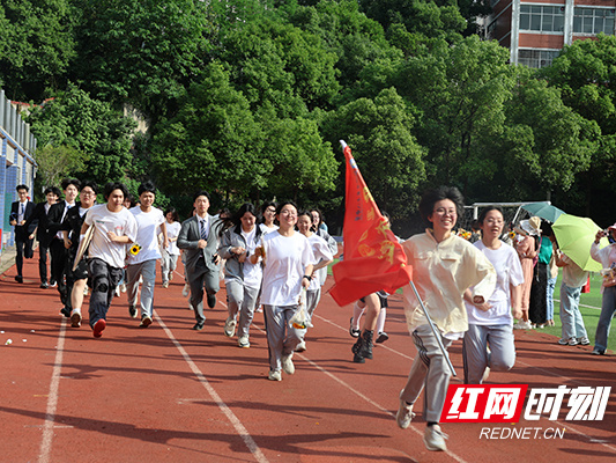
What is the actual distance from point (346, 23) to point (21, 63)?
28.6 m

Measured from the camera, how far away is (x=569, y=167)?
148ft

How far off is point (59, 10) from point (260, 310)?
4625cm

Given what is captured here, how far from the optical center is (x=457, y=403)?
20.1ft

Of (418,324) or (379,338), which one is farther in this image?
(379,338)

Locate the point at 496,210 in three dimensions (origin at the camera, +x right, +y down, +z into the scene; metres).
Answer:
(1.90, -0.22, 7.16)

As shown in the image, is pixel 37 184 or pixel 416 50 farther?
pixel 416 50

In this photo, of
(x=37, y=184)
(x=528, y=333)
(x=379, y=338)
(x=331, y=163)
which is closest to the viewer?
(x=379, y=338)

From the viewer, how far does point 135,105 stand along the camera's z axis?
51301mm

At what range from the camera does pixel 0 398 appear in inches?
253

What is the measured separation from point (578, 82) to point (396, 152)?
14.7 meters

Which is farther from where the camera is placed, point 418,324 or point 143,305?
point 143,305

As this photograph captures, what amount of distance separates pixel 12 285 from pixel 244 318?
7784mm

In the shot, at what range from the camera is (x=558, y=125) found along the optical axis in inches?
1780

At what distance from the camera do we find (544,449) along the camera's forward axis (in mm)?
5768

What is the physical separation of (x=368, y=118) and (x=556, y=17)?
25.9 m

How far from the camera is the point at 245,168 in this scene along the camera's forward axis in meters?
45.7

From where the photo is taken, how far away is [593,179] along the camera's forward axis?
4920 centimetres

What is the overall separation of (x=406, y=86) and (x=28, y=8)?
27.7m

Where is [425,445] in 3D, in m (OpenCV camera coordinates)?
(0.88, 1.59, 5.31)

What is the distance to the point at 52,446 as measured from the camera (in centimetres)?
518

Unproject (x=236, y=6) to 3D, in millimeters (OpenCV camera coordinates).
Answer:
(-5860, -18391, 58242)

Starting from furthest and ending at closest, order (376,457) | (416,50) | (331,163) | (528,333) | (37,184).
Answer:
(416,50) > (331,163) > (37,184) > (528,333) > (376,457)
